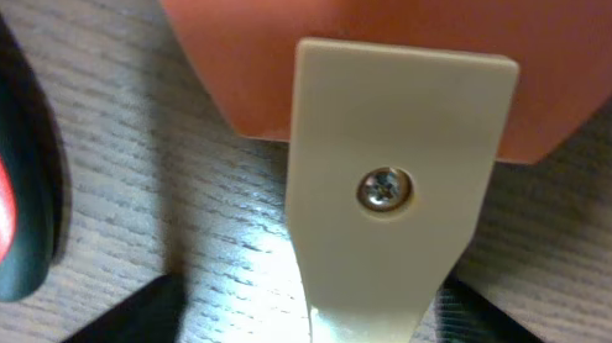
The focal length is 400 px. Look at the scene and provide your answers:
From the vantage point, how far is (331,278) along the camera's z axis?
0.243 ft

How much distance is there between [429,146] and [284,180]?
1.32 inches

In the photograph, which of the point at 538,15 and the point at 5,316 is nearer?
the point at 538,15

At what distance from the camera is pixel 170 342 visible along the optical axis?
9.2 cm

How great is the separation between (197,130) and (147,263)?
0.118 ft

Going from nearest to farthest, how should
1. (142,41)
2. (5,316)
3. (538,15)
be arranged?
(538,15)
(142,41)
(5,316)

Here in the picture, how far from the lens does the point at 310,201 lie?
6.8 centimetres

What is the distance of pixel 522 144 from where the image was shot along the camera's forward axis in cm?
6.4

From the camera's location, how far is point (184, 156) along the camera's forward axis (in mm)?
84

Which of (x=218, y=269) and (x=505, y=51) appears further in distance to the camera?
(x=218, y=269)

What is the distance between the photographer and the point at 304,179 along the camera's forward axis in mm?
66

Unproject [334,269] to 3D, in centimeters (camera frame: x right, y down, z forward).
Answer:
(0.5, 1.8, 7.3)

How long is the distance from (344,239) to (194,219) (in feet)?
0.121

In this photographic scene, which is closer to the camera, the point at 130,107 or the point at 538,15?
the point at 538,15

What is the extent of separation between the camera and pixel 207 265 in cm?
9.5

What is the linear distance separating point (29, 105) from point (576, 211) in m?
0.117

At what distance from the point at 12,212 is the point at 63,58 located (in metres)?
0.031

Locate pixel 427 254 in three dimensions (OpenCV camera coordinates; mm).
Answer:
(21, 15, 71)

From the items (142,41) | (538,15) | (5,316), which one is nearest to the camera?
(538,15)

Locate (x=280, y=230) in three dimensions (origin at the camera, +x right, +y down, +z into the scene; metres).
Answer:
(-0.006, 0.013, 0.090)

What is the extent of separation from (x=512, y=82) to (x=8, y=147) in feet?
0.286

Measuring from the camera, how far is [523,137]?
6.3 centimetres

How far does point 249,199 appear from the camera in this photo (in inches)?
3.44
